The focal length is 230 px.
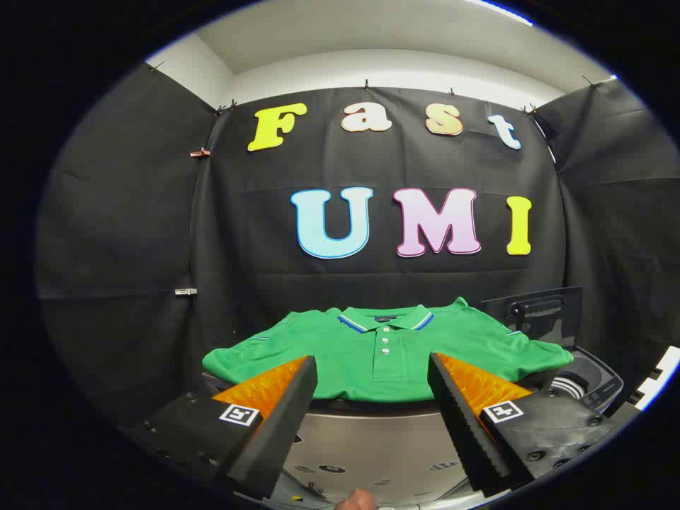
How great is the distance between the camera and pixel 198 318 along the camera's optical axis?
33.87 inches

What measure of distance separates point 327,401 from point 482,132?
4.313ft

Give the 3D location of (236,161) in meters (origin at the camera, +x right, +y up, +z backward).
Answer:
(-0.488, 0.489, -0.910)

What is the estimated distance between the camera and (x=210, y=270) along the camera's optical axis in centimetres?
87.9

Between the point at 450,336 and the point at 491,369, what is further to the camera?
the point at 450,336

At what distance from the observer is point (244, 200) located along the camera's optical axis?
907 mm

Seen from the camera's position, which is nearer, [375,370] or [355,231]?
[375,370]

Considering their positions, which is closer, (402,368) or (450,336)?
(402,368)

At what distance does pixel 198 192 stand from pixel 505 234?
1.387m

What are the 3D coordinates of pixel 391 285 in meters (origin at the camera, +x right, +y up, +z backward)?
(0.203, -0.141, -0.904)

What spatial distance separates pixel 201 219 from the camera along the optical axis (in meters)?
0.869

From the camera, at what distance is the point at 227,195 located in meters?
0.899

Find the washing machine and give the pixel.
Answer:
(587, 386)

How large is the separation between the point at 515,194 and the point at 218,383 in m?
1.255

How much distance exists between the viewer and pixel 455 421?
0.069 metres

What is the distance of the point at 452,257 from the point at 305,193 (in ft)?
2.199

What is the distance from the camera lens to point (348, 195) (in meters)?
0.896

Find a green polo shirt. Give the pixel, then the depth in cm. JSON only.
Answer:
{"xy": [382, 346], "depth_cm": 26.9}

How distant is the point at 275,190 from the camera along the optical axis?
35.61 inches
